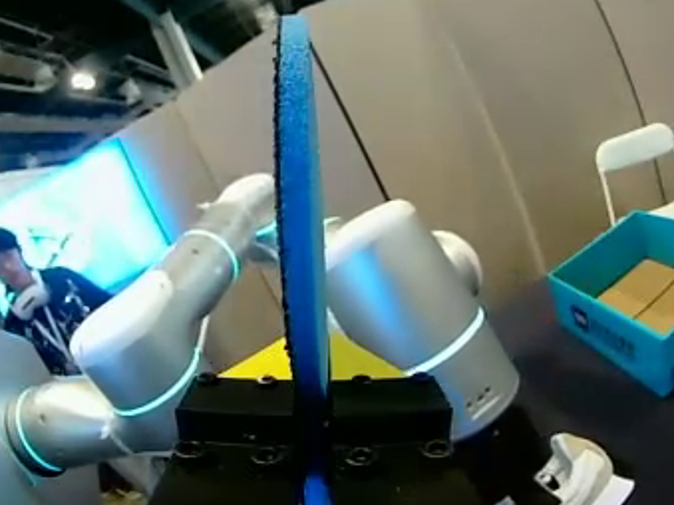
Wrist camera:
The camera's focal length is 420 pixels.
Query: Using depth, how far is the spot at pixel (609, 293) from the spot at pixel (60, 60)? Roughly is fine.
Result: Roughly 6.3m
Query: Check whether the distance from the camera to the spot at pixel (609, 293) exceeds 0.3m. Return a boolean.
Result: True
Query: What's the distance between the spot at pixel (653, 106) and the spot at pixel (386, 344)? Roughly is fine.
Result: Roughly 2.2m
